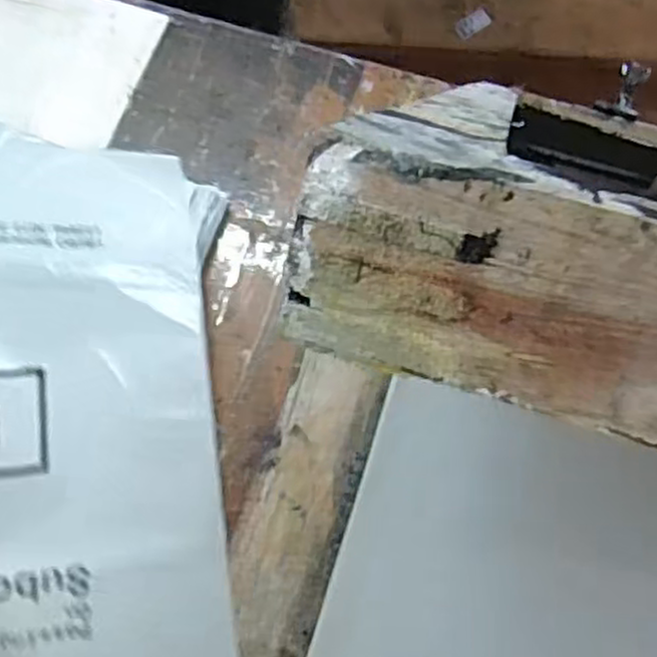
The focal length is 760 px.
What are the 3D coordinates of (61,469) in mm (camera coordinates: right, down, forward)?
(-183, 97, 541)

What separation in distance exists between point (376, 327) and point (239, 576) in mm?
458

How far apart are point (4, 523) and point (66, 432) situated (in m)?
0.069

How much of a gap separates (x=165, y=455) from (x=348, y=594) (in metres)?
0.166

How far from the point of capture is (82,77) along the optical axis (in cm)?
69.6

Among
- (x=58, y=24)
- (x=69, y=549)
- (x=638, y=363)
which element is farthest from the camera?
(x=58, y=24)

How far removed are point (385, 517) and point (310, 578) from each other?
7.0 centimetres

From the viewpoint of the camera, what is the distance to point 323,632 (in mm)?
541

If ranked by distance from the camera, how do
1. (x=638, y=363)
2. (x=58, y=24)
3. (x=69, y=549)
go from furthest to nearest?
(x=58, y=24), (x=69, y=549), (x=638, y=363)

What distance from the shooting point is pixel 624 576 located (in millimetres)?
567

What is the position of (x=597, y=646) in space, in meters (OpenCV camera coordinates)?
(0.197, 0.232, 0.554)

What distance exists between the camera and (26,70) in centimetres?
69.4

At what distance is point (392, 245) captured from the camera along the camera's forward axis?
12.7 cm

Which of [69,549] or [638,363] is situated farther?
[69,549]

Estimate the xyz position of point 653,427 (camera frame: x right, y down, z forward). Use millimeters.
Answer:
(55, 17, 127)

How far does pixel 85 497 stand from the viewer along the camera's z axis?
54.1 centimetres

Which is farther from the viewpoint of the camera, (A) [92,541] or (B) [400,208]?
(A) [92,541]

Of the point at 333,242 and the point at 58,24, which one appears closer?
the point at 333,242

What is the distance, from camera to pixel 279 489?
0.570 m

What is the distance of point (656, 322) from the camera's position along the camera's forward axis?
0.392 feet

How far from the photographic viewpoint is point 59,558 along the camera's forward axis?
20.65 inches

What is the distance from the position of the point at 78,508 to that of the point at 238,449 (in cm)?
11.6

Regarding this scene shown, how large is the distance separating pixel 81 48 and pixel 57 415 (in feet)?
1.184
